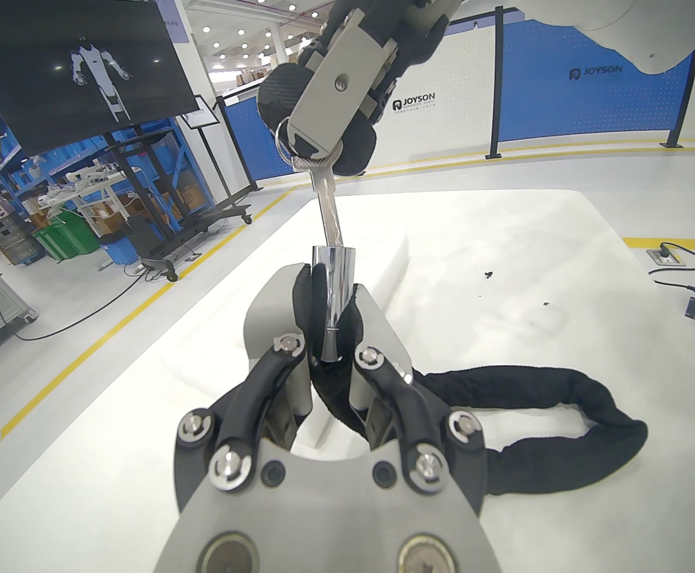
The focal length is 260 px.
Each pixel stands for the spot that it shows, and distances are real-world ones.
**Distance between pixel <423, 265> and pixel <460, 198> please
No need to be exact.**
26 cm

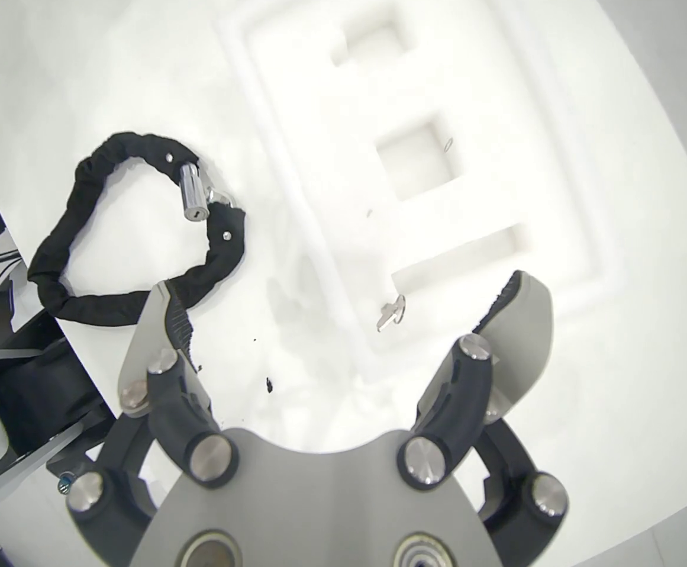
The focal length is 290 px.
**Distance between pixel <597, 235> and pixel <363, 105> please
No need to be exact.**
20 cm

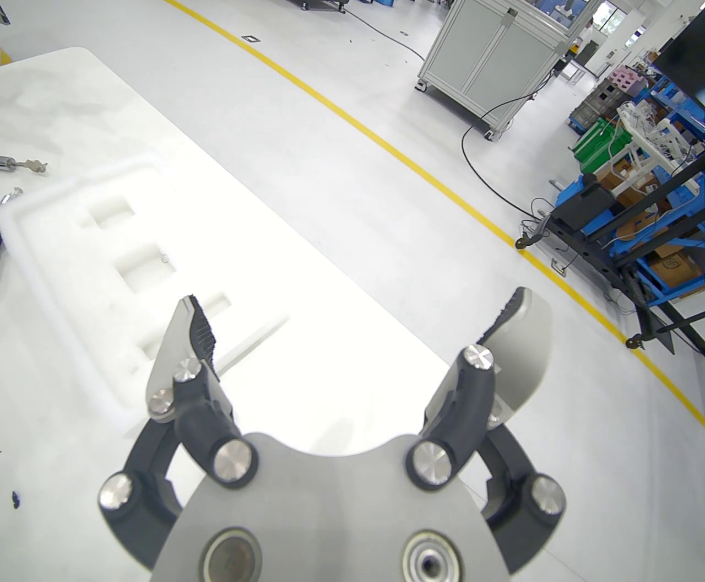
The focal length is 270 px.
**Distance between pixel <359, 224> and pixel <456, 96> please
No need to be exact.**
204 cm

